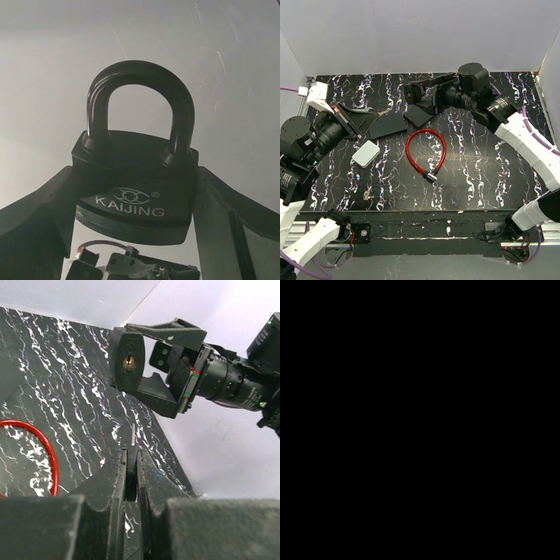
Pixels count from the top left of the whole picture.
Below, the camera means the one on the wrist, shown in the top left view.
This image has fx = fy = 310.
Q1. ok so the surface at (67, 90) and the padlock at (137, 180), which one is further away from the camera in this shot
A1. The surface at (67, 90)

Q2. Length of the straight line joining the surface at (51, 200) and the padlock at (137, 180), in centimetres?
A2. About 4.0 centimetres

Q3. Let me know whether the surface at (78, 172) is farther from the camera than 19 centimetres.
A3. No

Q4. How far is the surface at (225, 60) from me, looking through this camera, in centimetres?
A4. About 71.0 centimetres

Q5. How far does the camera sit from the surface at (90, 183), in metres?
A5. About 0.136 metres

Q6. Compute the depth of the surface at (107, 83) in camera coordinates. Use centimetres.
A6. About 11.9 centimetres

